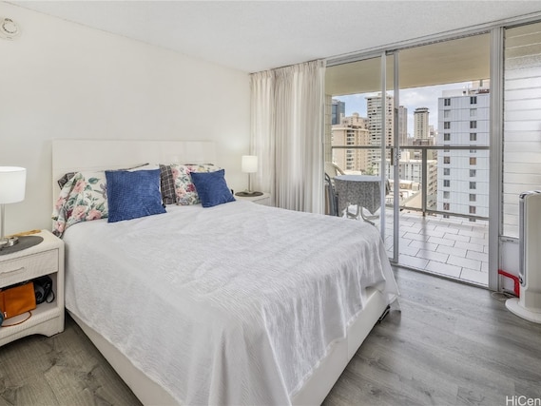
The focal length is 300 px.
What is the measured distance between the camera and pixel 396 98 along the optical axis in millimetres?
3299

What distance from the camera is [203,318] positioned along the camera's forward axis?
113 centimetres

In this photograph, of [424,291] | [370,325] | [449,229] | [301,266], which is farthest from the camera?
[449,229]

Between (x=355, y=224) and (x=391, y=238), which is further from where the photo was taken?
(x=391, y=238)

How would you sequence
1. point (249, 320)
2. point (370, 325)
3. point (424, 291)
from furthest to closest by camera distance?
point (424, 291) → point (370, 325) → point (249, 320)

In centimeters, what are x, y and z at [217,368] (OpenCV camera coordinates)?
(-18, 56, 103)

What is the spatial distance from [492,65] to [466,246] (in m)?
2.28

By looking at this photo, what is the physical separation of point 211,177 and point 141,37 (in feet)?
5.04

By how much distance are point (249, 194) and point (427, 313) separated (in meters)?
2.53

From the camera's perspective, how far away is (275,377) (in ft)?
3.60

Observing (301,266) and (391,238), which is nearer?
(301,266)

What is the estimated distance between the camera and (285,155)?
4144 millimetres

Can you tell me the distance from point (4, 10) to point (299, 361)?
321 cm

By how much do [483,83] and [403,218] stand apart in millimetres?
2409

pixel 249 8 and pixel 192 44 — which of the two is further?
pixel 192 44

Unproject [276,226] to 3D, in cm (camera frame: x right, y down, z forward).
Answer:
(5, 18, 231)

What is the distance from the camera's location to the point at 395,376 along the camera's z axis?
1.73 m

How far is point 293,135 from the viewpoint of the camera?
4059 millimetres

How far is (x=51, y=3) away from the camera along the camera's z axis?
2.38 metres

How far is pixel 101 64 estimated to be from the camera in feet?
9.49

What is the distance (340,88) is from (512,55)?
5.84ft

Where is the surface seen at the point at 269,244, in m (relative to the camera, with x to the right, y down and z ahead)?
(0.00, 0.26, 1.88)

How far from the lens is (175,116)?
3.53 metres
